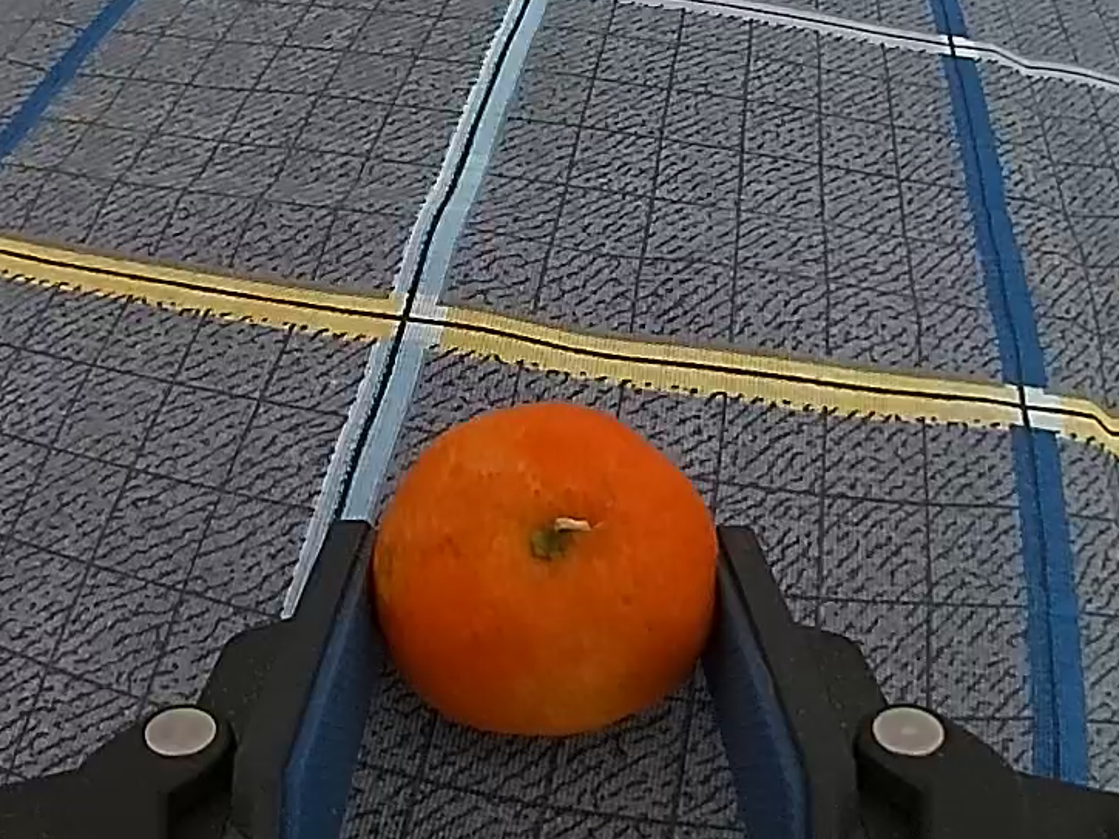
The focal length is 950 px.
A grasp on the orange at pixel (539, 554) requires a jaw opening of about 0.038 metres.
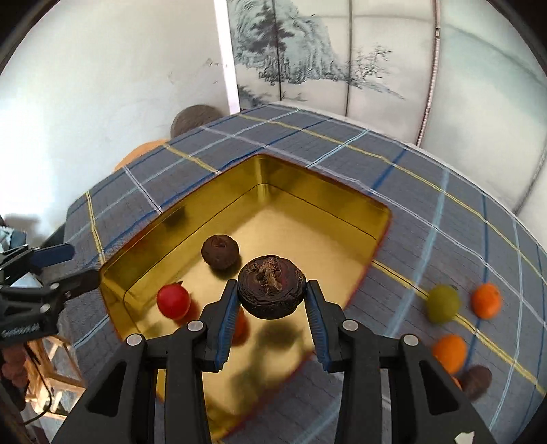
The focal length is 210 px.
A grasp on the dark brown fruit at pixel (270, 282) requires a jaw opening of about 0.035 metres.
